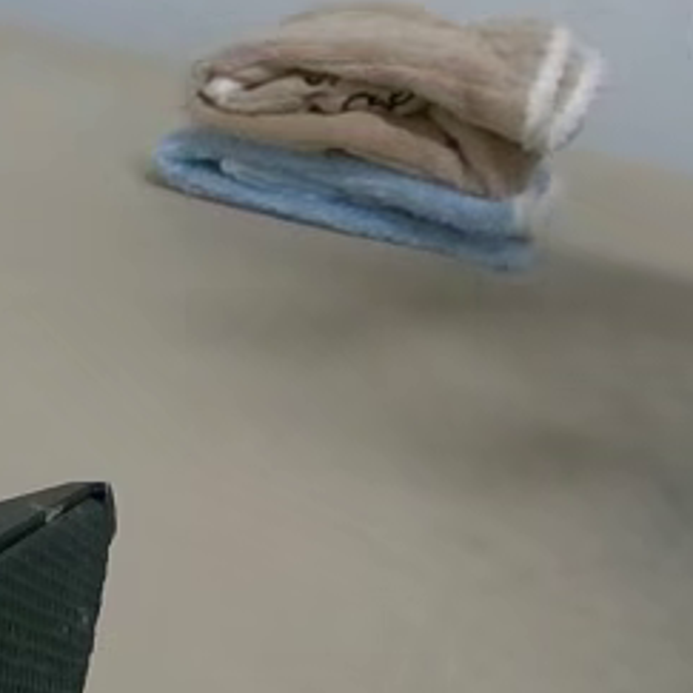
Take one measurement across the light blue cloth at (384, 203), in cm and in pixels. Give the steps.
Real span ≈ 17.1 cm
Edges: (158, 173), (528, 223)
Span in pixels = sqrt((528 - 158)^2 + (223 - 173)^2) = 373 px
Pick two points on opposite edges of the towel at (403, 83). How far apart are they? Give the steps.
Real span ≈ 15.4 cm
Edges: (239, 43), (580, 126)
Span in pixels = sqrt((580 - 239)^2 + (126 - 43)^2) = 351 px
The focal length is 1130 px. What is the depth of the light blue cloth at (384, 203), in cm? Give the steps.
Distance = focal length * real span / span in pixels = 1130 * 17.1 / 373 = 51.8 cm
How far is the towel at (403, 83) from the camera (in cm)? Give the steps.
Distance = focal length * real span / span in pixels = 1130 * 15.4 / 351 = 49.6 cm
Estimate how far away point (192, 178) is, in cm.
51.3
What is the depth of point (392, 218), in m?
0.50
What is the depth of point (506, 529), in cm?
29.2
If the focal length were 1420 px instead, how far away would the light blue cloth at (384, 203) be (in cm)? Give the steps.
Distance = focal length * real span / span in pixels = 1420 * 17.1 / 373 = 65.1 cm
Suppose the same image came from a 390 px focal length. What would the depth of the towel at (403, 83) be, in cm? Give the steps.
Distance = focal length * real span / span in pixels = 390 * 15.4 / 351 = 17.1 cm
